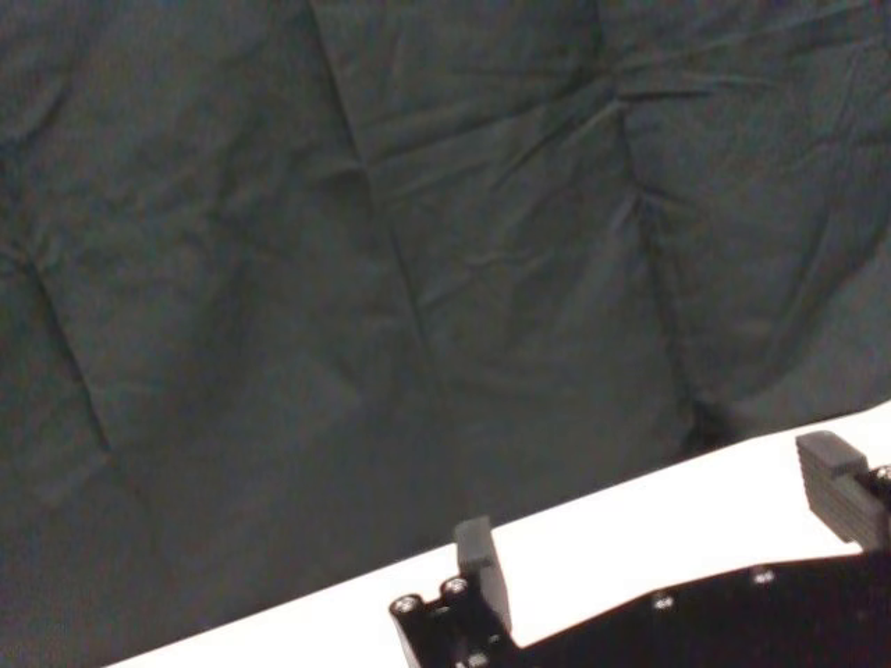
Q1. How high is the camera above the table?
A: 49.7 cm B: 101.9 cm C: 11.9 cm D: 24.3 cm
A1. D

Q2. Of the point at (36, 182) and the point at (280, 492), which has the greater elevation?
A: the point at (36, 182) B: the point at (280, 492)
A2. A

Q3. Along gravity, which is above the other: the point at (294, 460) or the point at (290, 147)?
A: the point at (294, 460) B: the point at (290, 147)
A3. B

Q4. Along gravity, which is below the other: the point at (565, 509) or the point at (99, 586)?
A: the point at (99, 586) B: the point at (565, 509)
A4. B

